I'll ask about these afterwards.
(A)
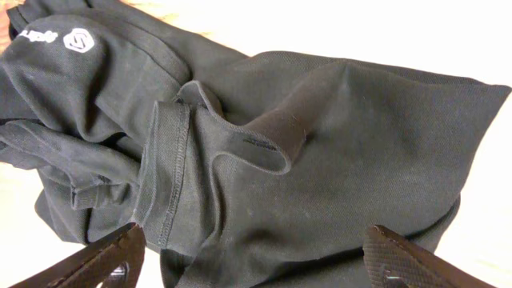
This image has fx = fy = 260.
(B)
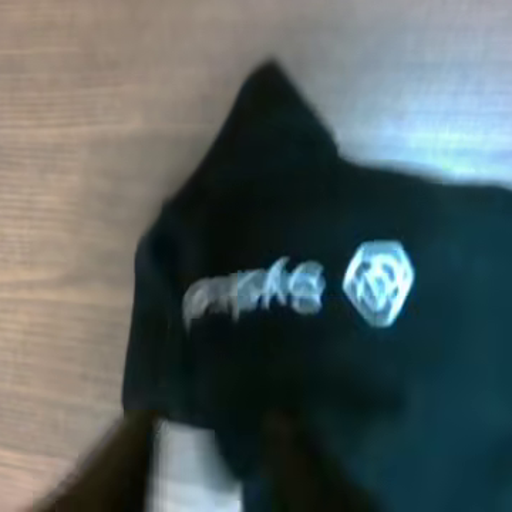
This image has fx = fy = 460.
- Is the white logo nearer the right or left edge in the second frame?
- Right.
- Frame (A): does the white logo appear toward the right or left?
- Left.
